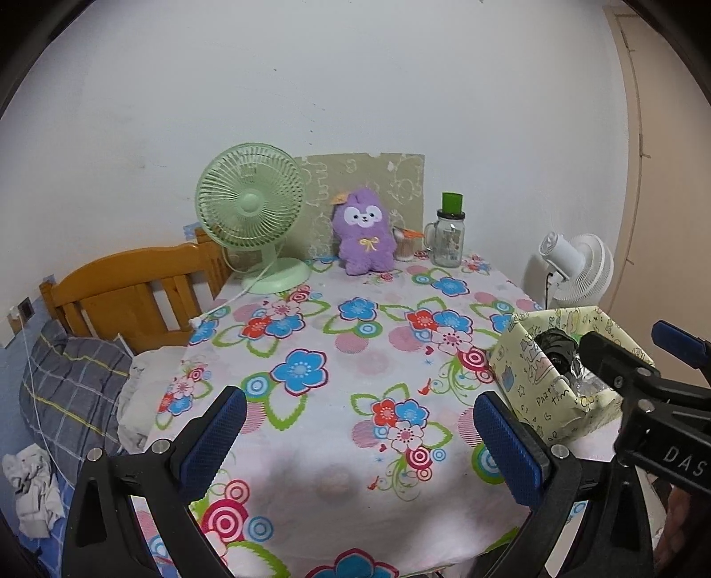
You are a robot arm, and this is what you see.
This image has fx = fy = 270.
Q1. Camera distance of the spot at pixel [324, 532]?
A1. I'd estimate 19.1 cm.

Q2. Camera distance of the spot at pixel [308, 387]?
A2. I'd estimate 35.2 cm.

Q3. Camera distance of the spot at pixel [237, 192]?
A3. I'd estimate 42.5 cm.

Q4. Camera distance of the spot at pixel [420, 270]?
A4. I'd estimate 65.6 cm.

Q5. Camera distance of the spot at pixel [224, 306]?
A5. I'd estimate 54.4 cm.

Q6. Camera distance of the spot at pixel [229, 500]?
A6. I'd estimate 21.0 cm.

